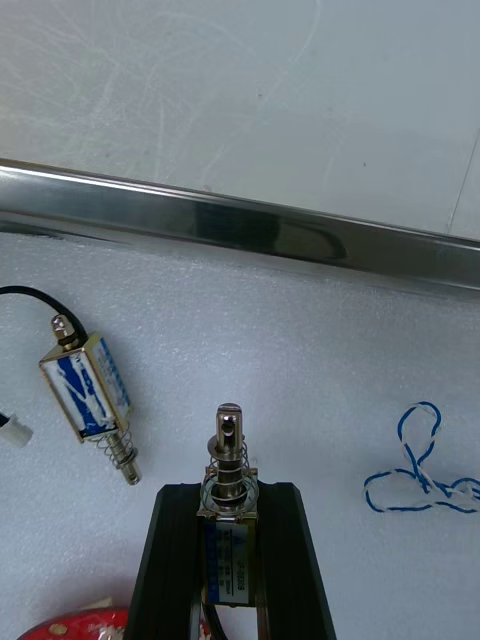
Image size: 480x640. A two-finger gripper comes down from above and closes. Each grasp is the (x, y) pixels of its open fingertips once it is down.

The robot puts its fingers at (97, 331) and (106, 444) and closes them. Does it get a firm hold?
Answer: No

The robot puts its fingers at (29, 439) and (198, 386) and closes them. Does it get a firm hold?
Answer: Yes

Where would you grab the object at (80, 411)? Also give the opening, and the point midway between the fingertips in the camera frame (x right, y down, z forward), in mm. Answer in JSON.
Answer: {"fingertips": [[47, 408], [157, 371]], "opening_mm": 40, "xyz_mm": [-42, 26, 129]}

